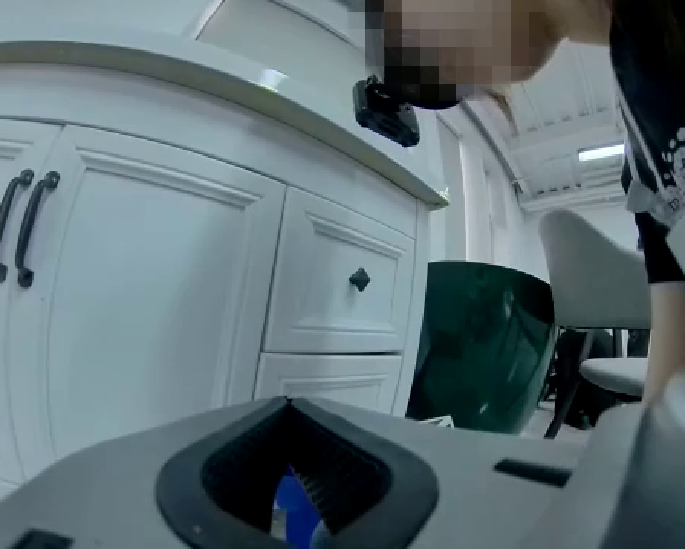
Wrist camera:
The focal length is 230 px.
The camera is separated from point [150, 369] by 7 inches.
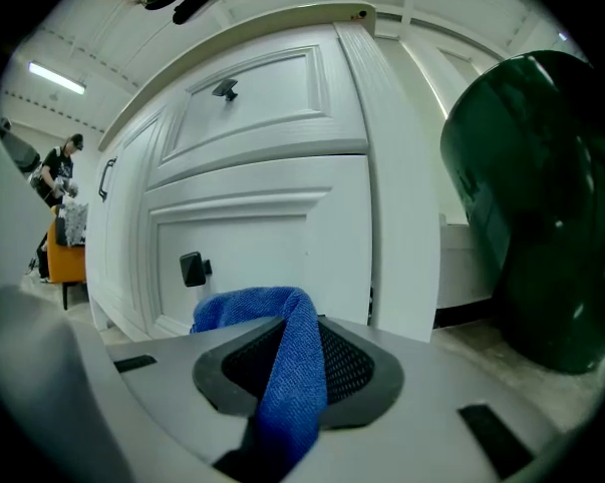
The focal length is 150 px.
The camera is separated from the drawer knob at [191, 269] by 5 inches.
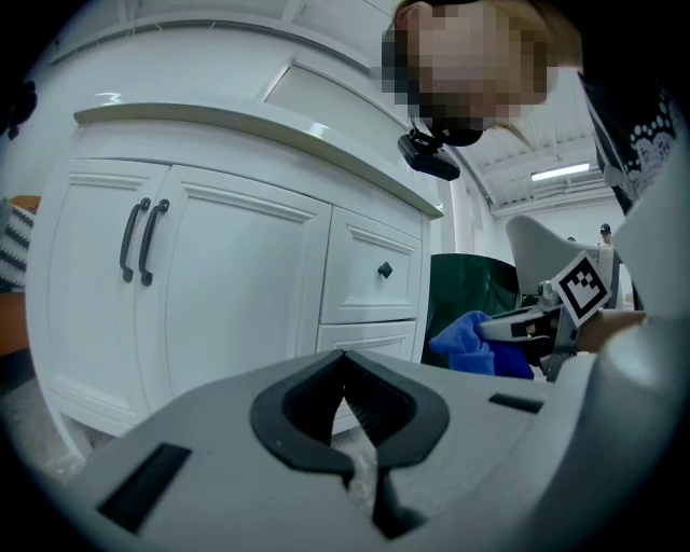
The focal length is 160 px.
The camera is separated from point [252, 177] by 9 inches.
